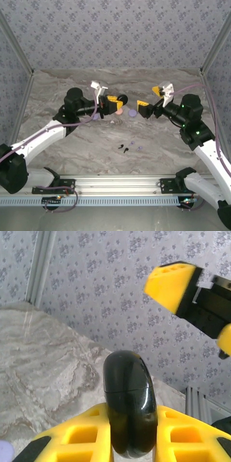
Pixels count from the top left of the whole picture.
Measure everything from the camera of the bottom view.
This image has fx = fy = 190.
How far off is the point at x=134, y=375 from whoever took this picture? Reply in plain English. Relative to the camera, the point at x=134, y=375 sits at a depth of 76 mm.
Which is nearer to the camera, would you say: the point at x=203, y=382 or the case at x=129, y=399? Reply in plain English. In the comparison between the point at x=203, y=382 and the case at x=129, y=399, the closer to the camera is the case at x=129, y=399.
the depth at the point at x=116, y=264? Reply in plain English. Measured from the camera, the point at x=116, y=264 is 657 mm away.
The point at x=188, y=317 is how far from the camera? Reply in plain English. The point at x=188, y=317 has a depth from the camera of 234 mm.
Is the point at x=146, y=309 farther from the camera than the point at x=44, y=380, or is it the other way around? Reply in plain English. Between the point at x=44, y=380 and the point at x=146, y=309, the one that lies farther from the camera is the point at x=146, y=309.
In this picture, how far from the camera is the point at x=147, y=281? Reply in plain English. The image puts the point at x=147, y=281 at a depth of 184 mm.
